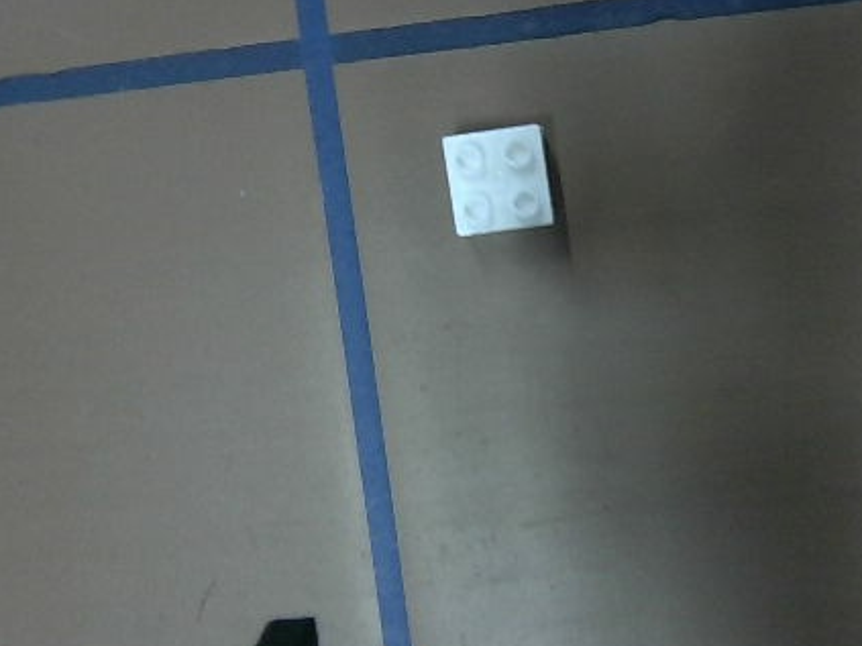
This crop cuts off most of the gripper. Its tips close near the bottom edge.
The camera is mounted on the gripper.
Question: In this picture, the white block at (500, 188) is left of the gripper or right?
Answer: left

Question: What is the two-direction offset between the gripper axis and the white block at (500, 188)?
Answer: Left by 2.6 centimetres / up by 7.3 centimetres.

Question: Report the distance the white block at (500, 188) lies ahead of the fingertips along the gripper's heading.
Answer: 15.9 centimetres.

